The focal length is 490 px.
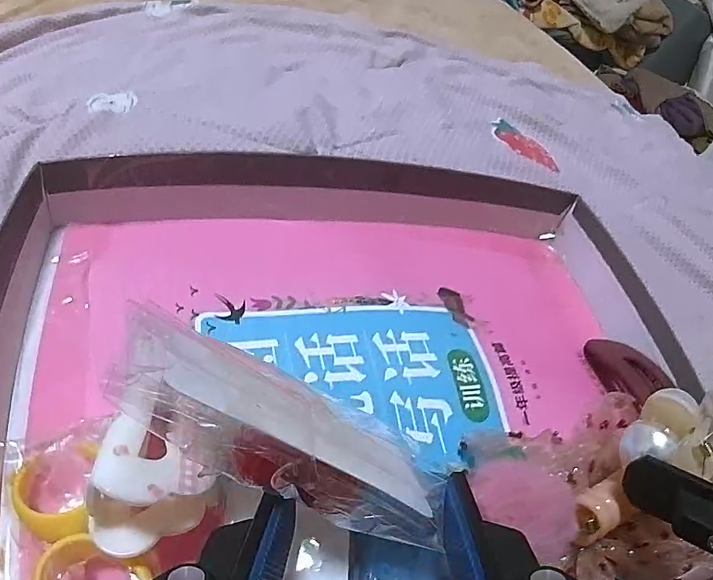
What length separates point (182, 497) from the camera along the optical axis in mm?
109

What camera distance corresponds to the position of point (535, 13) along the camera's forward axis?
133.7cm

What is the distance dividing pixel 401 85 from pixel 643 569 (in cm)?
38.0

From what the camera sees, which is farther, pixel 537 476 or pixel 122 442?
pixel 537 476

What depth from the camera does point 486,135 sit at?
1.201ft

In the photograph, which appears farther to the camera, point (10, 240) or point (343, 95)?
point (343, 95)

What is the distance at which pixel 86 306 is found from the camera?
0.184m

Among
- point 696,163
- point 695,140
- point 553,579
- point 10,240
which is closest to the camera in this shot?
point 553,579

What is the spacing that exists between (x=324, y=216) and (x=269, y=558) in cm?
19.0

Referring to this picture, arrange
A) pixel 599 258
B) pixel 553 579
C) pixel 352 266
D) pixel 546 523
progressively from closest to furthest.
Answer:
pixel 553 579 → pixel 546 523 → pixel 352 266 → pixel 599 258

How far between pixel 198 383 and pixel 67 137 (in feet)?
0.769

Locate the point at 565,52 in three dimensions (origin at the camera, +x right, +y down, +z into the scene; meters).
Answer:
(0.378, -0.458, 0.777)

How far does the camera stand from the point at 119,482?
0.097 metres

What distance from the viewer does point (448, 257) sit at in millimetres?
258

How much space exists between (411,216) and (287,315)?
9.8 centimetres

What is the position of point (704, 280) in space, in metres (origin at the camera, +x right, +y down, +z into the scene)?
(0.280, -0.019, 0.324)

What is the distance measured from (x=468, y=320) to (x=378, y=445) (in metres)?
0.124

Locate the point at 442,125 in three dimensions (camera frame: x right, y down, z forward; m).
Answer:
(0.064, -0.126, 0.355)

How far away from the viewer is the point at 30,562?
0.365ft

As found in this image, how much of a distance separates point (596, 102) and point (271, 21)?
0.407m

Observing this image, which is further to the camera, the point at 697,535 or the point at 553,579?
the point at 697,535

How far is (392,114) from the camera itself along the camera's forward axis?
0.345 meters

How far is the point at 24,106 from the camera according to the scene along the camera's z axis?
10.09 inches
